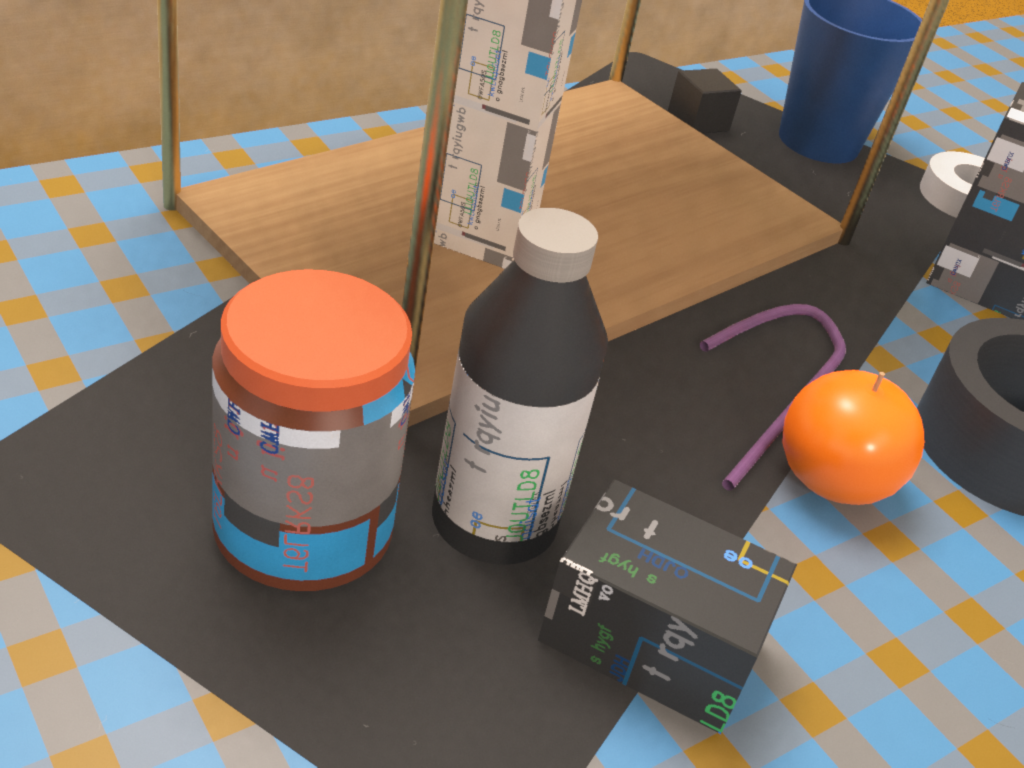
the block seen at (704, 100) depth: 0.840 m.
3D dist the cup seen at (843, 74) to point (9, 98): 0.641 m.
depth order the bottle seen at (522, 395) vs point (876, 67) - farther: Point (876, 67).
more distant: the cup seen at (843, 74) or the jar seen at (309, 427): The cup.
camera range to point (280, 173): 0.709 m.
